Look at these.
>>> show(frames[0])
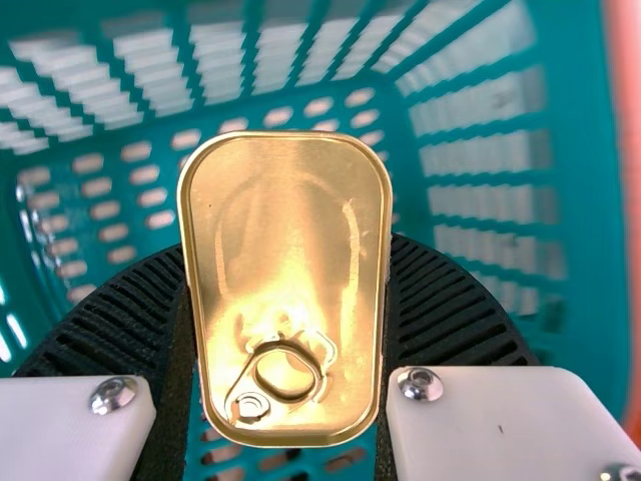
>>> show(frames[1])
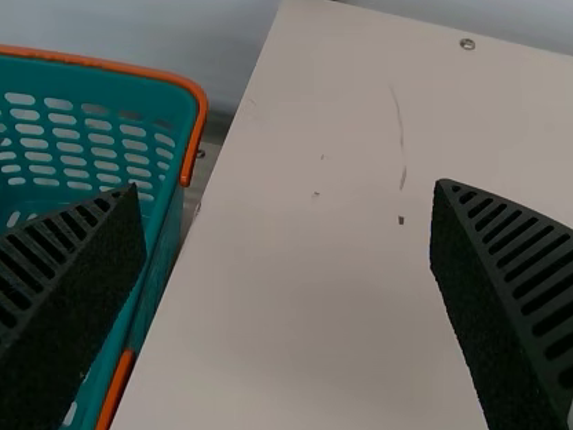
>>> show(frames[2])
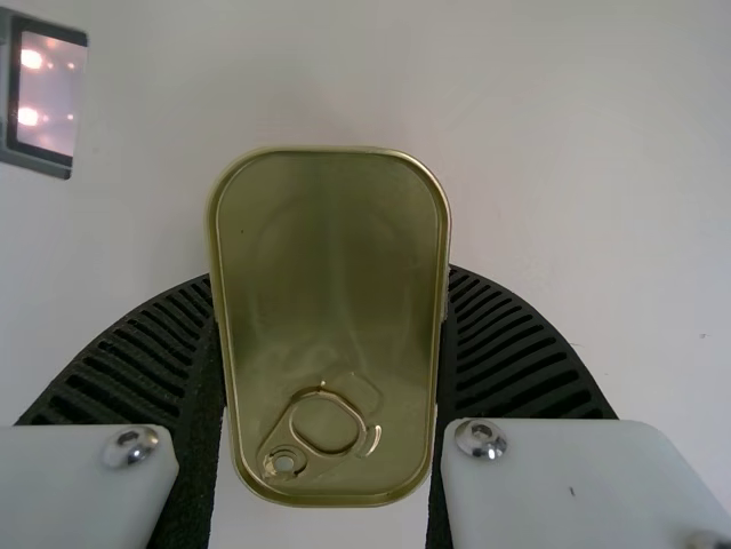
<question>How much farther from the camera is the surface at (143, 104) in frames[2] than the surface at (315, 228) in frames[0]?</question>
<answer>8 centimeters.</answer>
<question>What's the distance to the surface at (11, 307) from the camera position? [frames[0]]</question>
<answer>About 26 centimeters.</answer>
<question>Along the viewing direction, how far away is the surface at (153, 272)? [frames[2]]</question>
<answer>About 20 centimeters.</answer>
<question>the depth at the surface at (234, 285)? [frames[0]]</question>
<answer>About 11 centimeters.</answer>
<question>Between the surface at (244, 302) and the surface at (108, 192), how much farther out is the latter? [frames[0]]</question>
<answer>About 18 centimeters.</answer>
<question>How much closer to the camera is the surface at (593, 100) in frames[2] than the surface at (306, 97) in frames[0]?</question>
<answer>15 centimeters.</answer>
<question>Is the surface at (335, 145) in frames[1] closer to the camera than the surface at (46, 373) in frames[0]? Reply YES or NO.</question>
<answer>NO.</answer>
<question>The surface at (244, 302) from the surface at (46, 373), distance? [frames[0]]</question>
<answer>About 5 centimeters.</answer>
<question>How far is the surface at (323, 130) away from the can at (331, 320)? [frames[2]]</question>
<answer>About 10 centimeters.</answer>
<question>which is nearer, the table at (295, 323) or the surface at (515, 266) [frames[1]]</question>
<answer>The surface at (515, 266).</answer>
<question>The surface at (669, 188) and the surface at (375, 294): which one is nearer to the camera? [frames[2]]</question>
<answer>The surface at (375, 294).</answer>
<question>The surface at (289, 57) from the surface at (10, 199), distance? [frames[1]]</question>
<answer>About 35 centimeters.</answer>
